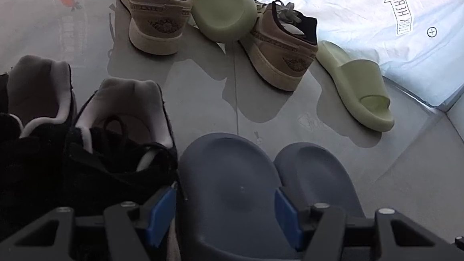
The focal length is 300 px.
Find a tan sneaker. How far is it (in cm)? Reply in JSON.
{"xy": [279, 46], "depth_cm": 42.1}
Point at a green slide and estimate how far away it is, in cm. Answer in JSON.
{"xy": [359, 84], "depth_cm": 49.6}
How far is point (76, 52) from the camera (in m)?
0.338
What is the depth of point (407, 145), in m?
0.525
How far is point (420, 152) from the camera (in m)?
0.531
